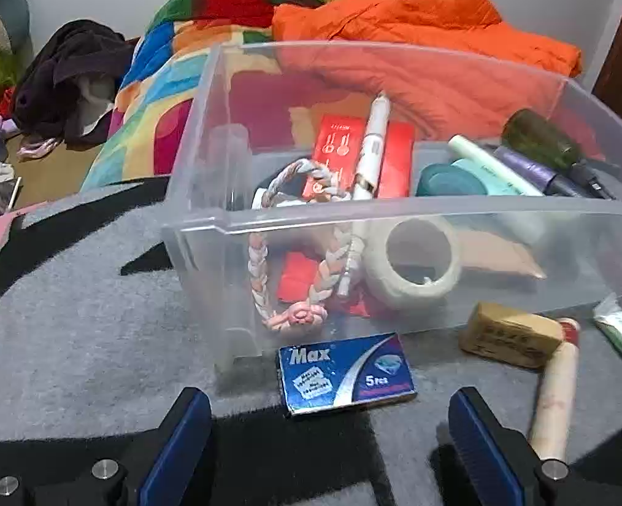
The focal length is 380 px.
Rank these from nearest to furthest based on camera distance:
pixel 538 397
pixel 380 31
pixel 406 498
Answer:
pixel 406 498 → pixel 538 397 → pixel 380 31

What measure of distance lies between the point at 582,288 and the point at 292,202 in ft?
0.48

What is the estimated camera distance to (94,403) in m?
0.12

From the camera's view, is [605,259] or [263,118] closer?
[605,259]

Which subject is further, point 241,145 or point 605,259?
point 241,145

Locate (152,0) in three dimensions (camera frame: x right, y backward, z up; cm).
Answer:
(-68.5, -124.6, 110.0)

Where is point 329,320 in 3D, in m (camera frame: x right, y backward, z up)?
(0.007, -0.132, -0.024)

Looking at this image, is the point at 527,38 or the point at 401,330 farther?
the point at 527,38

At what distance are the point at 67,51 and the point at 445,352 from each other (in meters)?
0.94

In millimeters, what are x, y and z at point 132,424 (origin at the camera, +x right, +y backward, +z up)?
(-68, -120, -62)

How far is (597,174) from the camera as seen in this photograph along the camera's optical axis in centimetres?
20.9

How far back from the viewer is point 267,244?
0.314ft

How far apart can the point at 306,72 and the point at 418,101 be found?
0.252 feet

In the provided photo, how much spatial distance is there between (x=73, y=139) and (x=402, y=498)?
3.004 ft

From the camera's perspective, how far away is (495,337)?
0.14 m

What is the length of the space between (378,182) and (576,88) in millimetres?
191

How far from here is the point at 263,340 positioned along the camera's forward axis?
0.443 ft

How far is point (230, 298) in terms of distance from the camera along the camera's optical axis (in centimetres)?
11.1

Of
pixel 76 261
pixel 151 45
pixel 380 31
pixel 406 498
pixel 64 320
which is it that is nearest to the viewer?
pixel 406 498

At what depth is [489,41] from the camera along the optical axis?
48.0 cm

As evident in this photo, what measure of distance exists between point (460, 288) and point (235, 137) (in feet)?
0.53

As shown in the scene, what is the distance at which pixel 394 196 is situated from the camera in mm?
192

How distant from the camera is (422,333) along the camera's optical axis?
15.3 centimetres
